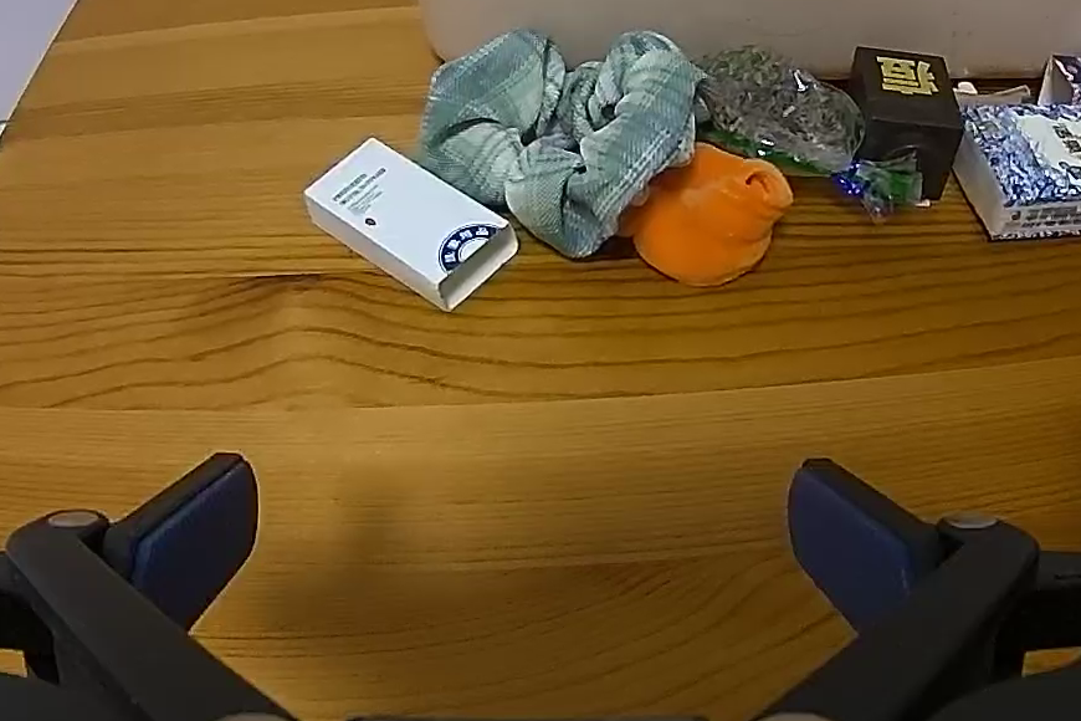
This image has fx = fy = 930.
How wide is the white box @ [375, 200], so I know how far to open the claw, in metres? About 0.033 m across.
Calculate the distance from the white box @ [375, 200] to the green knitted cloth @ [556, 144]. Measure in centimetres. It comes to 5.6 cm.
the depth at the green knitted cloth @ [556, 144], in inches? Roughly 10.9 in from the viewpoint.
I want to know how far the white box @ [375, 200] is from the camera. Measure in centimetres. 27.3 cm or so.
